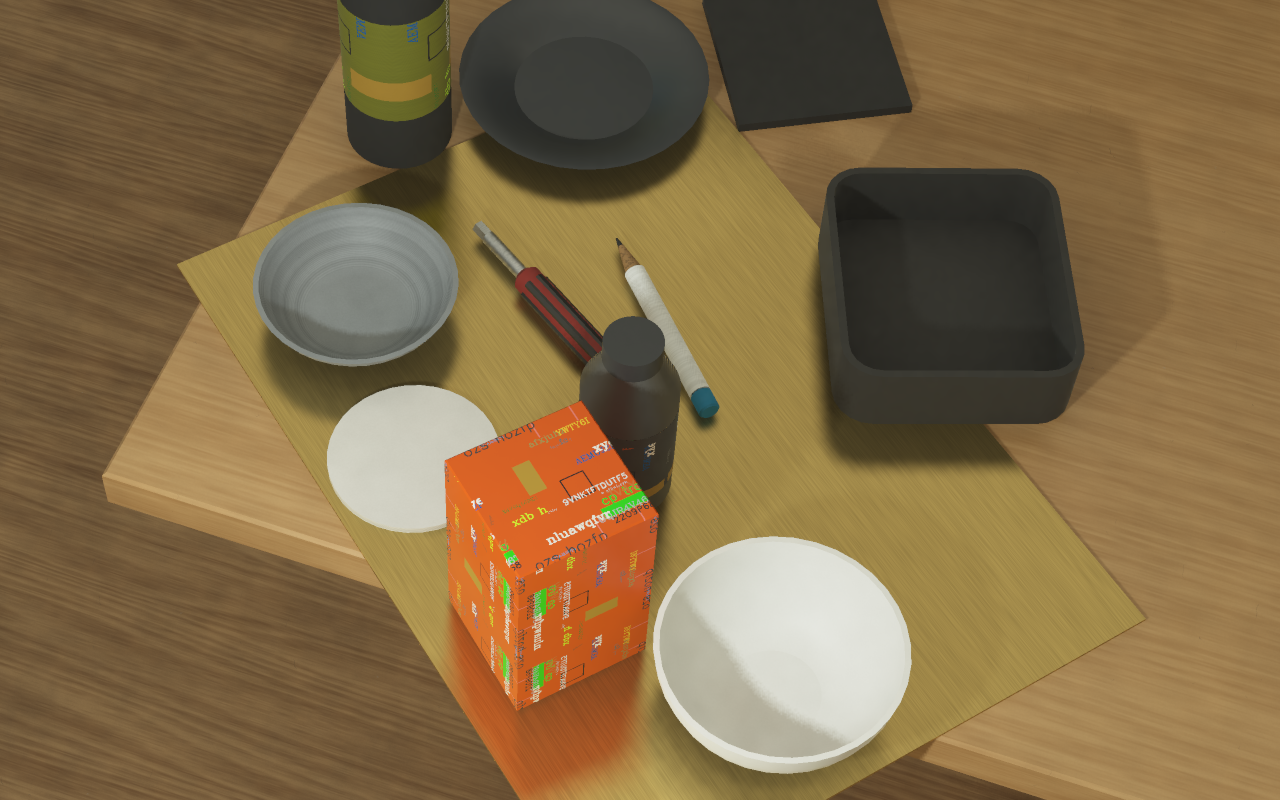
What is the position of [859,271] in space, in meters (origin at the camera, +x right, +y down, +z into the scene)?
(0.121, -0.071, 1.333)

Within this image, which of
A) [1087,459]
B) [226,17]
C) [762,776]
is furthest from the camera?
[226,17]

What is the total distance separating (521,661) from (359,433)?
18.5 centimetres

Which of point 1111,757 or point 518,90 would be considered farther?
point 518,90

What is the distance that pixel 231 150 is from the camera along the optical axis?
2.174 m

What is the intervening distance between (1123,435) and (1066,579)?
10.0 centimetres

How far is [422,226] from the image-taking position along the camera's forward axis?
1305 mm

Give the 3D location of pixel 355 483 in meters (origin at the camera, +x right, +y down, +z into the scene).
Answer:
(-0.146, 0.043, 1.235)

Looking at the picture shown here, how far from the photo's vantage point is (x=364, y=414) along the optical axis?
1.260m

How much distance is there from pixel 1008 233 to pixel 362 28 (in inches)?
14.83

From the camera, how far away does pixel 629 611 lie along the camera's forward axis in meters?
1.150

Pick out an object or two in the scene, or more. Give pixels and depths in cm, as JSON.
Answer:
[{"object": "box", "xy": [549, 553], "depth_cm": 107.4}, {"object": "tray", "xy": [948, 296], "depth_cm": 132.5}]

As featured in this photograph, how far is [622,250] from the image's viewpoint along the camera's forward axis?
4.352 ft

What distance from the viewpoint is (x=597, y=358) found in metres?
1.174

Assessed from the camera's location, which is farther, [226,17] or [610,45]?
[226,17]

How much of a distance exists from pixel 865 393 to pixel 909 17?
30.4cm

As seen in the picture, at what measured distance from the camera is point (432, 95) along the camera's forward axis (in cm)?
132.6

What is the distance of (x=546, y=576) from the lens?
3.539 feet
